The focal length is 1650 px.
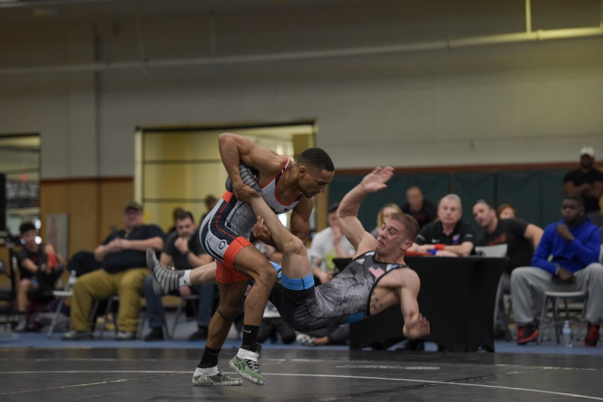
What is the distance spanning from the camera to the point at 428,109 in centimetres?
2497

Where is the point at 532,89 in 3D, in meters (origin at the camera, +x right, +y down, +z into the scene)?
(3.36, -1.63, 23.98)

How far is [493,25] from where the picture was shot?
2409cm

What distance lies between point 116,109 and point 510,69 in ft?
24.3

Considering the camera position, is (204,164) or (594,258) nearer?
(594,258)

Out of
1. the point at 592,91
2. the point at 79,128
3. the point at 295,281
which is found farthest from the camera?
the point at 79,128

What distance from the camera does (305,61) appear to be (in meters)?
26.2

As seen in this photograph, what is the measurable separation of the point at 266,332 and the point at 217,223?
7037mm

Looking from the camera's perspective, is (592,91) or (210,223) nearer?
(210,223)

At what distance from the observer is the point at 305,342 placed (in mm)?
15742

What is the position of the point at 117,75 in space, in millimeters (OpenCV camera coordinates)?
(-3139, -2154, 28125)

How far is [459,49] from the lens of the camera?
80.4 feet

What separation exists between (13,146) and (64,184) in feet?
9.40

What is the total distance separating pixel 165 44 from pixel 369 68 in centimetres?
398

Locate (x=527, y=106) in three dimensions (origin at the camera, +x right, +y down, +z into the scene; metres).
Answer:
(3.30, -1.39, 24.02)

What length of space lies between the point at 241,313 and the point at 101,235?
11635 millimetres

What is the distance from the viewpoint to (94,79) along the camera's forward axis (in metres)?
28.1

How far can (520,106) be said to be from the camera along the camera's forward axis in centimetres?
2409

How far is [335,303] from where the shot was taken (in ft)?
32.4

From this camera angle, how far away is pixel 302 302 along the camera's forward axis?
9.12 meters

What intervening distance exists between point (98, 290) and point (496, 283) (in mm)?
5552

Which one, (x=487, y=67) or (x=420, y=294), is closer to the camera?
(x=420, y=294)

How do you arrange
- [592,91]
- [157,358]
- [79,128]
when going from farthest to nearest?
[79,128] → [592,91] → [157,358]
